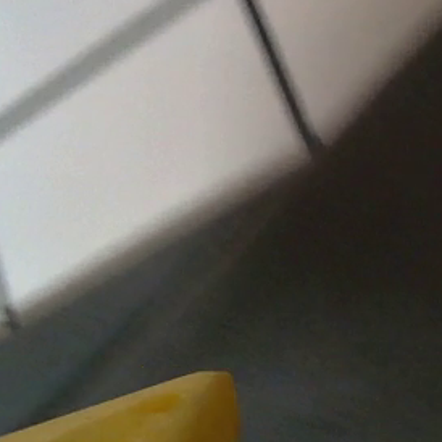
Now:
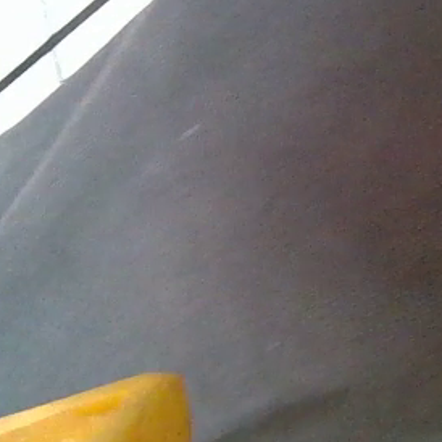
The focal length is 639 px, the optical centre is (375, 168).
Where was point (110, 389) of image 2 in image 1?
on the gripper
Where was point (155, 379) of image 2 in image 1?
on the gripper
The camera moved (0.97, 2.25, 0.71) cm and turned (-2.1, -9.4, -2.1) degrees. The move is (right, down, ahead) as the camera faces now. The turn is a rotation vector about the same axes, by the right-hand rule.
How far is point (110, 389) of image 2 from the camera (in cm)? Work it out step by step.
Match in image 1: it moves with the camera, so can't triangulate
Depth ≈ 8.3 cm
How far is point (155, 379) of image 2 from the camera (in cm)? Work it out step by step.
Match in image 1: it moves with the camera, so can't triangulate
Depth ≈ 8.6 cm
